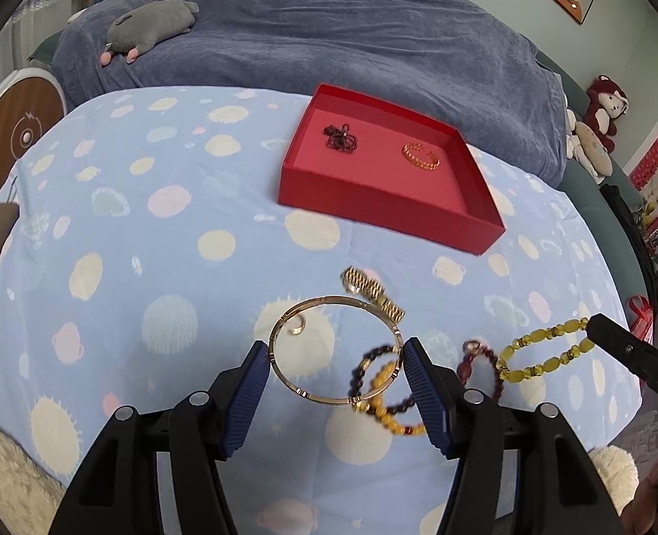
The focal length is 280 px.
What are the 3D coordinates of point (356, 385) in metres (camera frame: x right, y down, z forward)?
(0.020, 0.085, 0.186)

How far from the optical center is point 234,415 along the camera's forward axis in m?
0.073

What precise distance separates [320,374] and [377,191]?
162 mm

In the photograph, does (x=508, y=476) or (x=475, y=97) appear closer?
(x=508, y=476)

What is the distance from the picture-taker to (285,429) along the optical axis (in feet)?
0.529

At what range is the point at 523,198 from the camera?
42.6 centimetres

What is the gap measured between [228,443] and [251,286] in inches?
6.22

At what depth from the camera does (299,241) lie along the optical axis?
24.8cm

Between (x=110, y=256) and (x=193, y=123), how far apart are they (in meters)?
0.234

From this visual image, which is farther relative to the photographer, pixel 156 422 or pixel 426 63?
pixel 426 63

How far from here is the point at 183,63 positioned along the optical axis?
62.5 centimetres

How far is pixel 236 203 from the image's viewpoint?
25.6 centimetres

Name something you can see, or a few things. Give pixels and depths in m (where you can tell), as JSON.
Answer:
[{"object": "blue-grey cover", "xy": [334, 48], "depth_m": 0.801}, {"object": "dark red bead bracelet", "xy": [477, 361]}, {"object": "yellow bead bracelet", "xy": [544, 348]}, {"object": "small ring", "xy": [298, 328]}, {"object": "grey plush", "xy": [155, 25]}, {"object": "red box", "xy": [379, 204], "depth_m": 0.253}]

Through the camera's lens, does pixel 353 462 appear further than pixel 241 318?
No

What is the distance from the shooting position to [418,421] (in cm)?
18.1

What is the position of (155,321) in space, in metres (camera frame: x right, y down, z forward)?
(-0.133, 0.040, 0.178)

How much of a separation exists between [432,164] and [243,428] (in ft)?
1.306

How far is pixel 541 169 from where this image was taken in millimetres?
895
